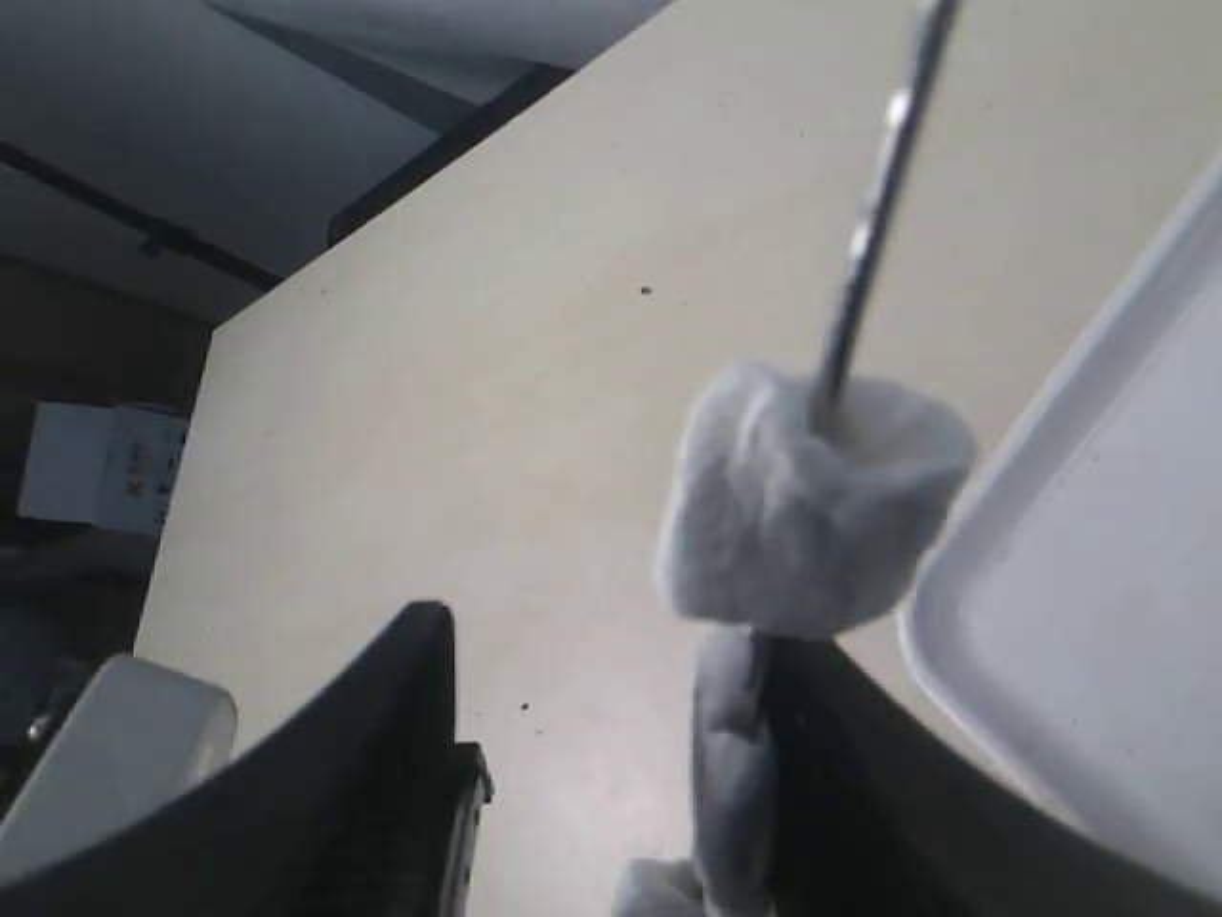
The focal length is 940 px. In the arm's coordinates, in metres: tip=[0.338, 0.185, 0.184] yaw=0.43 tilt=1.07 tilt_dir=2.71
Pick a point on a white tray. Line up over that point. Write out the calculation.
White tray: pixel (1062, 619)
Spot straight below the gripper: (1187, 738)
Offset right in the image ≈ -0.028 m
Offset up in the image ≈ 0.033 m
Image right, in the arm's axes = (cos(yaw), sin(yaw)) = (cos(0.43), sin(0.43)) = (0.909, 0.417)
Image up, in the arm's axes = (-sin(yaw), cos(yaw)) = (-0.417, 0.909)
Move = offset right × image right + offset up × image up = -0.028 × (0.909, 0.417) + 0.033 × (-0.417, 0.909) = (-0.039, 0.018) m
New position = tip + move = (0.338, 0.185) + (-0.039, 0.018) = (0.299, 0.203) m
Distance to move = √((-0.039)² + 0.018²) = 0.043 m
Lined up already (within 0.02 m)? 0.043 ≥ 0.02, so no
